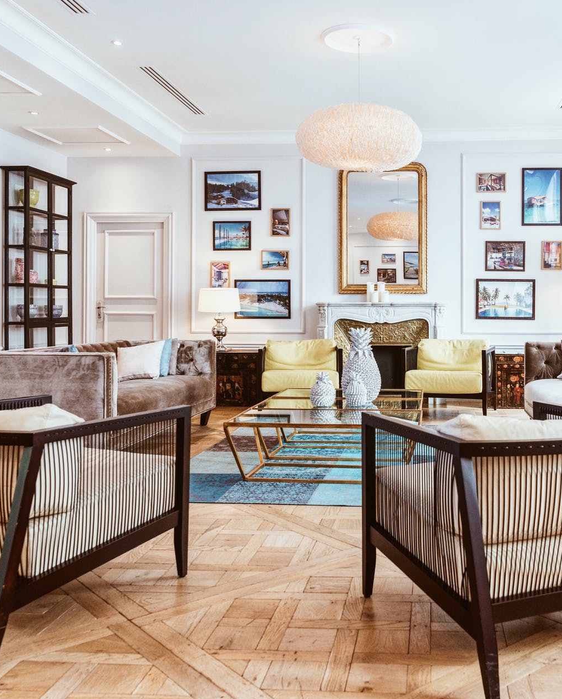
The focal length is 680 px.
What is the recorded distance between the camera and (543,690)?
5.57ft

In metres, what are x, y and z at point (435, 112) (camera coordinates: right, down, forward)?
(1.57, -2.41, 6.96)

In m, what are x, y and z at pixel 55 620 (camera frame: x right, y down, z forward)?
(-0.69, 0.84, 2.11)

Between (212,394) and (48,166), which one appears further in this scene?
(48,166)

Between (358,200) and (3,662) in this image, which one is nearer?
(3,662)

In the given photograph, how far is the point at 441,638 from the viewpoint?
1982 mm

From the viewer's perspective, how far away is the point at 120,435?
94.0 inches

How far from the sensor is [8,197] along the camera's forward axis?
6732 mm

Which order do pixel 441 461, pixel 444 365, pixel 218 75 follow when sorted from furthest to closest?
pixel 444 365 > pixel 218 75 > pixel 441 461

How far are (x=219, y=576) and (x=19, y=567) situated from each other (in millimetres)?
847

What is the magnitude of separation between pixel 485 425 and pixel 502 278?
20.3ft

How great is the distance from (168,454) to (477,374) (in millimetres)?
4425

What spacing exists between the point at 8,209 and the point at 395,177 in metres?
4.08

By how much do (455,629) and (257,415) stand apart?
7.51ft

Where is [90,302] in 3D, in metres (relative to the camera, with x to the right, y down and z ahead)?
(-2.24, -0.55, 8.07)

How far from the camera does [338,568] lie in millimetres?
2570

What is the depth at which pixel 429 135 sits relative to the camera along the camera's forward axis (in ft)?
24.9

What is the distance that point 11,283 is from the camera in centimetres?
678

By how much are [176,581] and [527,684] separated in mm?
1231

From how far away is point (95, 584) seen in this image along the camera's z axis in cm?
241

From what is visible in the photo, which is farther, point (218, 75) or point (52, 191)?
point (52, 191)

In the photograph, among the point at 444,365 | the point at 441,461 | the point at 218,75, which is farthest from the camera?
the point at 444,365

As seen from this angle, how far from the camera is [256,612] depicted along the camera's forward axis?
2177 mm
